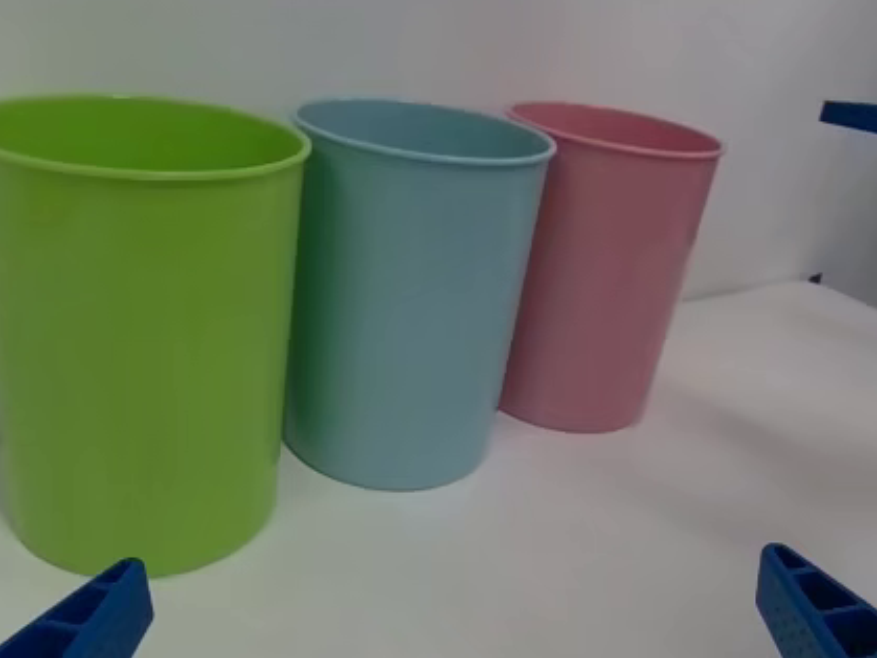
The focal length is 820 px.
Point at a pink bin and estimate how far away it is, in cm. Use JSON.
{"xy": [601, 265], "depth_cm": 57.1}
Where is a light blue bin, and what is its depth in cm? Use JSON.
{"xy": [413, 300], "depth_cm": 47.6}
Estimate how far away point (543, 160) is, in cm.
47.5
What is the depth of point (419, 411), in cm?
51.2
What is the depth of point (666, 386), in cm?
72.6
